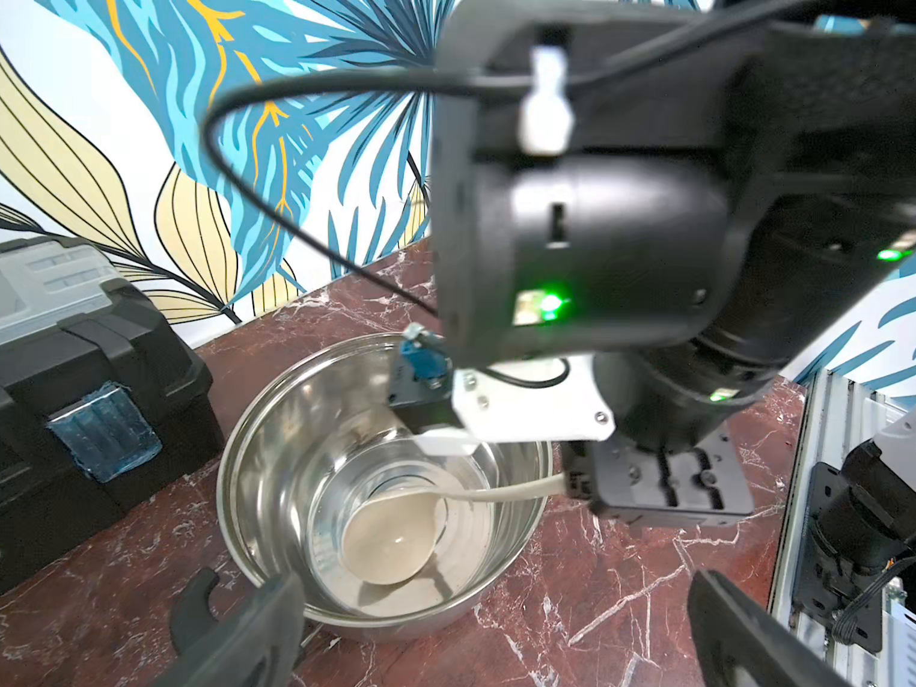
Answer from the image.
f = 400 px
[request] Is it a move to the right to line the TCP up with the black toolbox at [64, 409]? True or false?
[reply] false
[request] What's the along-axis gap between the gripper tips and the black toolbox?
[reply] 188 millimetres
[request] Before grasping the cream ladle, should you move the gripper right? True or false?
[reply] false
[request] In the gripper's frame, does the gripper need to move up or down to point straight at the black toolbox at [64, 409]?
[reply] down
